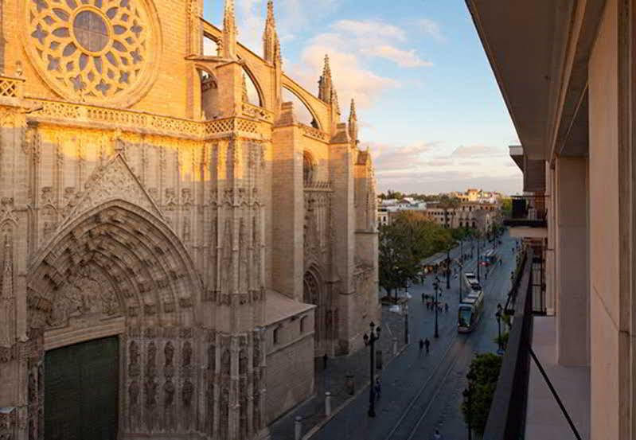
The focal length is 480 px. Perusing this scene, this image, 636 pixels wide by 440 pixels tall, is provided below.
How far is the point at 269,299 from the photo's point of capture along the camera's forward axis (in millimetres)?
19766

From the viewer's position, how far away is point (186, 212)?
15.2 meters

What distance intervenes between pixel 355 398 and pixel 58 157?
14.6 m

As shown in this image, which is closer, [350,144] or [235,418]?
[235,418]

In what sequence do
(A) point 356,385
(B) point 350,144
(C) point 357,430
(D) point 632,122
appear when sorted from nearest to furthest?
(D) point 632,122 < (C) point 357,430 < (A) point 356,385 < (B) point 350,144

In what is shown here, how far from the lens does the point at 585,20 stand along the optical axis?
2.01 m

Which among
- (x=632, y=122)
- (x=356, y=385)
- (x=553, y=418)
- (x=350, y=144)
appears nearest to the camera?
(x=632, y=122)

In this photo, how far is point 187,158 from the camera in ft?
50.3

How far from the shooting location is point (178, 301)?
15.3m

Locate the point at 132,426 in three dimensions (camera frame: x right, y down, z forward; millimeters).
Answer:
(-5700, 6360, 14820)

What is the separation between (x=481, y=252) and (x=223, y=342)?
221 feet

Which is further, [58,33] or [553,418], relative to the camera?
[58,33]

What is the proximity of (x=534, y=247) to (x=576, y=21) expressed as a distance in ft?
47.0

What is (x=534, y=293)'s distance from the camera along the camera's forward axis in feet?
44.5

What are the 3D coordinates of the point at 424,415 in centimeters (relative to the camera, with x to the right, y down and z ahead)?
(413, 758, 1866)

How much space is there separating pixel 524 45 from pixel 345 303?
898 inches

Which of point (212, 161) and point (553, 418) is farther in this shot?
point (212, 161)

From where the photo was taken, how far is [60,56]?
1358 centimetres

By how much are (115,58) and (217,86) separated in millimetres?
3164

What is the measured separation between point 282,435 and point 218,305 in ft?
17.9

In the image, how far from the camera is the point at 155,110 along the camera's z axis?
15.6 m

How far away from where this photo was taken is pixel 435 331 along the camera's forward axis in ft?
101

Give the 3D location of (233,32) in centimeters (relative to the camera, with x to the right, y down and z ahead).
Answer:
(-288, -640, 1644)
